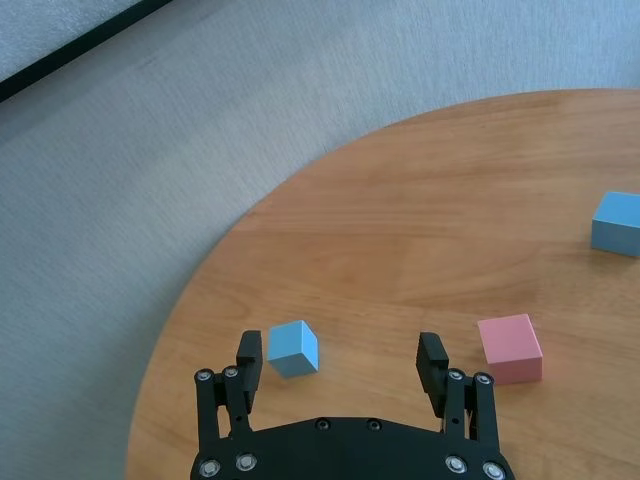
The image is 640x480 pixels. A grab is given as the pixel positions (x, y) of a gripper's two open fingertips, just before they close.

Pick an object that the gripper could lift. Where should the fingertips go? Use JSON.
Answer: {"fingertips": [[262, 374], [333, 335]]}

